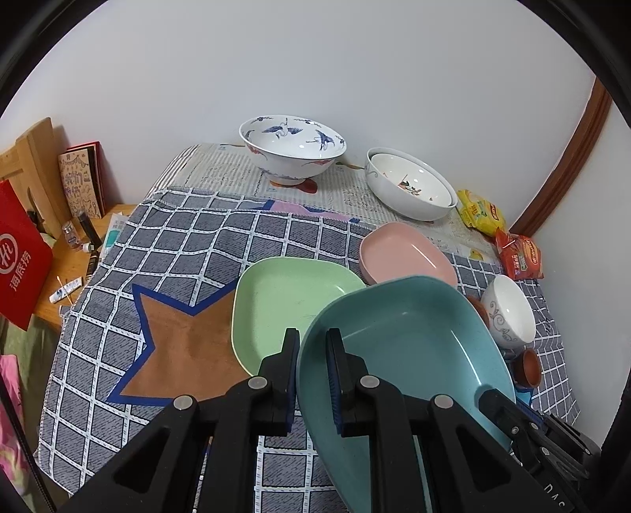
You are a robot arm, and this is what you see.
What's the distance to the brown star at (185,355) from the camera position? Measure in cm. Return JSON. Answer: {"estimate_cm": 19.5}
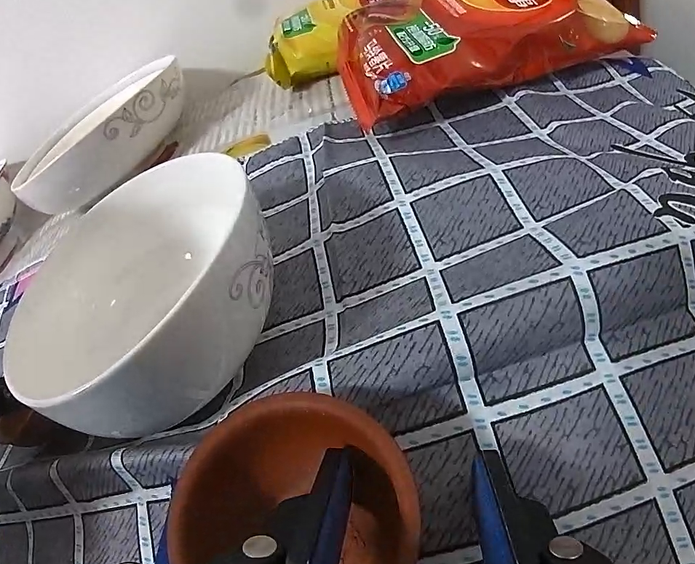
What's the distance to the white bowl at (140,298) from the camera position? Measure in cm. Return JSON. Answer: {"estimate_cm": 19.4}
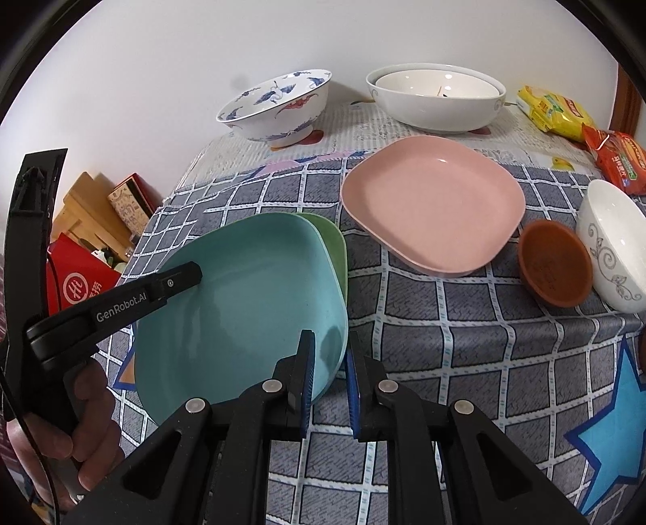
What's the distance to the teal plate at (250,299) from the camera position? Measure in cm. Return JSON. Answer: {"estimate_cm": 17.3}
